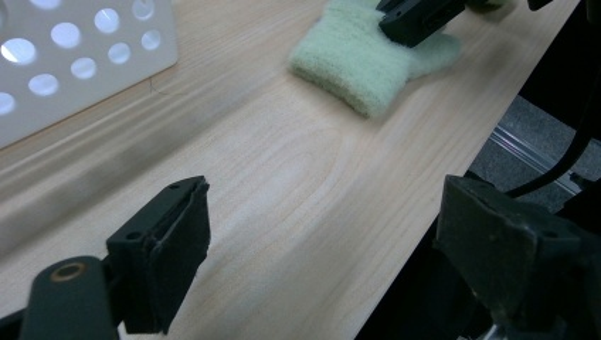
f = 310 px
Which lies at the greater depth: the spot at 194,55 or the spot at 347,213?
For the spot at 194,55 versus the spot at 347,213, the deeper object is the spot at 194,55.
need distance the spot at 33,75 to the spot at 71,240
The segment joining the spot at 33,75 and the spot at 71,240 has a length of 6.0 cm.
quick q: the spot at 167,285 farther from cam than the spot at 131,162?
No.
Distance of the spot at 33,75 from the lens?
The distance from the camera to the spot at 33,75 comes out to 10.9 cm.
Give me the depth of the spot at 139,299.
The depth of the spot at 139,299 is 6.3 cm.
